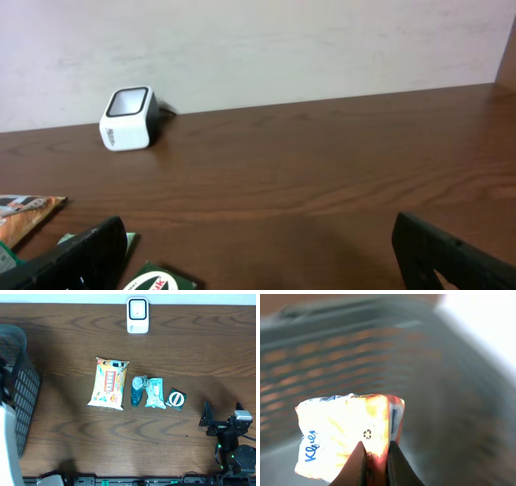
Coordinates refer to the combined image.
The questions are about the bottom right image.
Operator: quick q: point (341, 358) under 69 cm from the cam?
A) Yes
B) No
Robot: A)
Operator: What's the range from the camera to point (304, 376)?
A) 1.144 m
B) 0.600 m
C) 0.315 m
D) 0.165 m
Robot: C)
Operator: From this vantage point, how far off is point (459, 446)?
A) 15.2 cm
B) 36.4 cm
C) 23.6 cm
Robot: B)
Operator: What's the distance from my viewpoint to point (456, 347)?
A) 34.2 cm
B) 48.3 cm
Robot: B)
